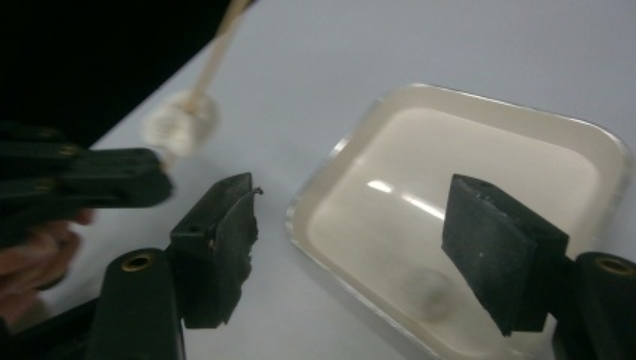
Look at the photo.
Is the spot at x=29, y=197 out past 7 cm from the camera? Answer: yes
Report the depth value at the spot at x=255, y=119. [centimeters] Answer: 32.2 cm
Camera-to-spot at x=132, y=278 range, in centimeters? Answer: 6.2 cm
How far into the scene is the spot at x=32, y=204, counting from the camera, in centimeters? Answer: 13.2 cm
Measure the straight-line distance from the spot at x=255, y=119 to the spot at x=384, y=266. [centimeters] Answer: 19.8 cm
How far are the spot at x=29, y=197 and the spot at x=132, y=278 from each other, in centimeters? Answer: 10.4 cm
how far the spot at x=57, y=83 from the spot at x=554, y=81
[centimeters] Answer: 74.0 cm
